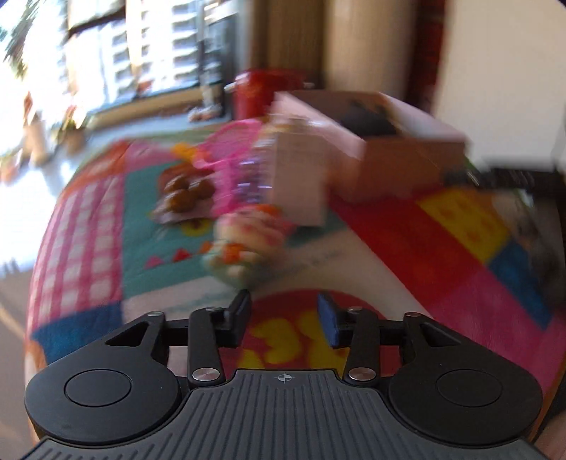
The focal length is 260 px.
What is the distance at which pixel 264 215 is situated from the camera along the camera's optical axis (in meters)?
0.181

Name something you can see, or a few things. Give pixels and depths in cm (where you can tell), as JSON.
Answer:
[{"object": "white carton", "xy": [297, 176], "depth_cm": 20.8}, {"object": "box", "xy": [389, 155], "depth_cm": 23.0}, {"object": "pink toy", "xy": [230, 159]}, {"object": "pale plush toy", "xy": [244, 237], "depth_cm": 16.7}]

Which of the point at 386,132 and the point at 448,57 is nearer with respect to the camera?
the point at 386,132

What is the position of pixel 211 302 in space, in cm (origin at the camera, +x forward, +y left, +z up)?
(17.3, 5.0, -4.7)

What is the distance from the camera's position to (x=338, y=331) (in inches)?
3.73

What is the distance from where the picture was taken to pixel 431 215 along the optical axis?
0.257m

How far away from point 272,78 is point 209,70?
1.554 m

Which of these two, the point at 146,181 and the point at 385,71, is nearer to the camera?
the point at 146,181

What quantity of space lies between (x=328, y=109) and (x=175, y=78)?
102.55 inches

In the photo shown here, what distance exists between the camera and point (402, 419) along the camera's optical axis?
0.042 m

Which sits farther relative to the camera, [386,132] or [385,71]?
[385,71]

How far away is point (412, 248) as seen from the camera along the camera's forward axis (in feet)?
0.716

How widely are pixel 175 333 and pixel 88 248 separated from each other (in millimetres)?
183

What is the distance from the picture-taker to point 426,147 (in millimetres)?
242

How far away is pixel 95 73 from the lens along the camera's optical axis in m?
1.755

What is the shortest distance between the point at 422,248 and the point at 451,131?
0.644 ft

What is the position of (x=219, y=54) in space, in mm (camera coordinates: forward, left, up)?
(1217, 363, 1006)

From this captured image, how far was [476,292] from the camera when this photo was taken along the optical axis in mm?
179
